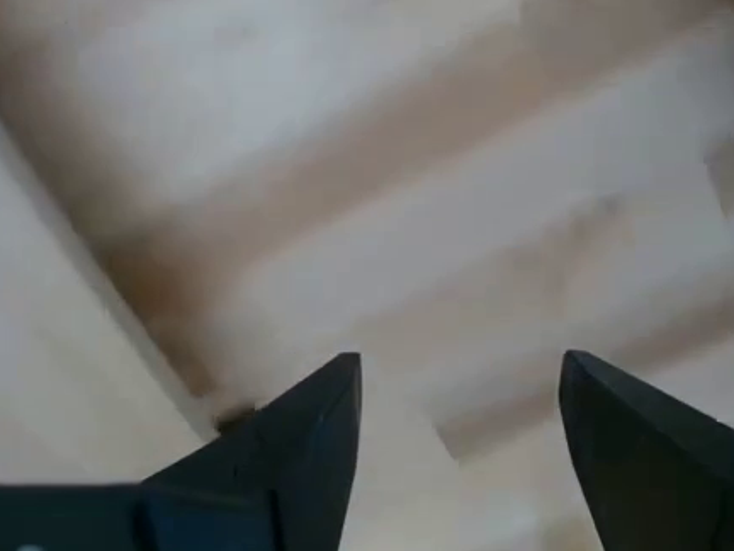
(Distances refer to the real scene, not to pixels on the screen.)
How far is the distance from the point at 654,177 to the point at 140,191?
21.9 cm

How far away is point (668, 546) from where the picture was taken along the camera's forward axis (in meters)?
0.07

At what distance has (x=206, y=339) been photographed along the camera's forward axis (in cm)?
26.2

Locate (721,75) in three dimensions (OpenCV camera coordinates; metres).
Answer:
(0.140, -0.079, 0.206)

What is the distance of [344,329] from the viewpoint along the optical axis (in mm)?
254

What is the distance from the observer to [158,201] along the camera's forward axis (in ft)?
0.81

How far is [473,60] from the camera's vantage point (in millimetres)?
215

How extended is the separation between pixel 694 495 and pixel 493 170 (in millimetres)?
181

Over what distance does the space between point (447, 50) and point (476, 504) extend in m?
0.21

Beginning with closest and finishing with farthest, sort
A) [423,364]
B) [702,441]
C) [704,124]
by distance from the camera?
[702,441] → [704,124] → [423,364]

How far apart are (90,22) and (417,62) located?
131mm

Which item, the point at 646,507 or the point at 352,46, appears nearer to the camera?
the point at 646,507

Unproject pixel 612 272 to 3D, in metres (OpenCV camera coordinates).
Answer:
(0.107, -0.001, 0.232)

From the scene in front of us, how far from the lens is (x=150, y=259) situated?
0.833ft

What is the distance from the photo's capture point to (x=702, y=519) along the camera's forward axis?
0.191 feet

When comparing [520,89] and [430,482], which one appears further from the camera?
[430,482]

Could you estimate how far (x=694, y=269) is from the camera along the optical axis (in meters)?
0.23

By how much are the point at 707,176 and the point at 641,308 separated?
62mm

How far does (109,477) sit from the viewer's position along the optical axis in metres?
0.23

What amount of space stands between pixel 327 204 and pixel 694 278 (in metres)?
0.16

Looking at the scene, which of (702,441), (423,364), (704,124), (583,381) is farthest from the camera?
(423,364)

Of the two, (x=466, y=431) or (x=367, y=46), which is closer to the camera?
(x=367, y=46)

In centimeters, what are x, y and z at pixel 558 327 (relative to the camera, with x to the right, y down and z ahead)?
(8.7, 2.3, 24.2)
